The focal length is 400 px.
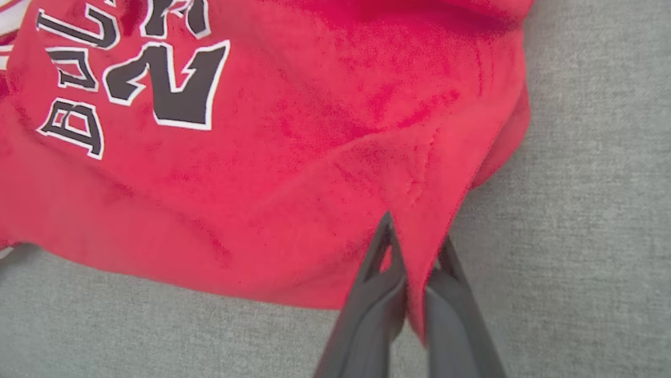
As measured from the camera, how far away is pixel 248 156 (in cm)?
16.8

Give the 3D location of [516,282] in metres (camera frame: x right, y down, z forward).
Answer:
(0.054, 0.029, 0.112)

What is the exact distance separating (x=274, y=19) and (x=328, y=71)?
0.03 meters

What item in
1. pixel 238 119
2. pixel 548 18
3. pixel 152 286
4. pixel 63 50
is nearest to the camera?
pixel 548 18

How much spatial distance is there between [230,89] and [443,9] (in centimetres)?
9.3

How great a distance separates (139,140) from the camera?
7.89 inches

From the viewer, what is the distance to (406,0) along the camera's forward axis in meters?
0.13

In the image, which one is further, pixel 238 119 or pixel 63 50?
pixel 63 50

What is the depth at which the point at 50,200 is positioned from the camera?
22.3 centimetres

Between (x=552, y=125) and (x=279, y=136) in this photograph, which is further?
(x=279, y=136)

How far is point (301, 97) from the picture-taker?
152 mm

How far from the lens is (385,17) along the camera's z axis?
0.14 m

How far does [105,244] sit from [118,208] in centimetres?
1.7

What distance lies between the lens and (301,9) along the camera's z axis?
0.457 ft

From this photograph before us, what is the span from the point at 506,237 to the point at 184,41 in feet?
0.57

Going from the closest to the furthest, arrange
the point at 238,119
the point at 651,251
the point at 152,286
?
the point at 651,251 < the point at 238,119 < the point at 152,286

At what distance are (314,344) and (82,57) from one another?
18.9cm

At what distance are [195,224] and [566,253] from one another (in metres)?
0.14

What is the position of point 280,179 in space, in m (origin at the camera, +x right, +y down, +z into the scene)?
(-0.021, -0.004, 0.159)

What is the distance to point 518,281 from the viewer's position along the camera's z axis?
0.11 metres

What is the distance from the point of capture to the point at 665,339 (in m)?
0.09

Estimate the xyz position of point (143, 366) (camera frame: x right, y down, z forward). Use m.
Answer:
(-0.085, 0.079, 0.190)

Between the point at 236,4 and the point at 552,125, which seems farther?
the point at 236,4
